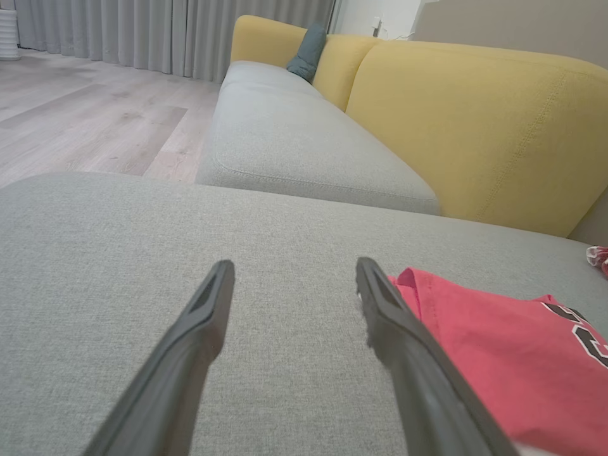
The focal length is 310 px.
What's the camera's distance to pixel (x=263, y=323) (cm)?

Somewhere near 23.8 cm.

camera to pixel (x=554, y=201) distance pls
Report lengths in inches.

The depth is 27.4 in.

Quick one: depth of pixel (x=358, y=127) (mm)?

About 1096 mm.

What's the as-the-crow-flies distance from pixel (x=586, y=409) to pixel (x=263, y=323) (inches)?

I'd say 9.2 in.

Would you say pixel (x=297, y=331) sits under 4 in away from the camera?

No.

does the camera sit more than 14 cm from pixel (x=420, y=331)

No.

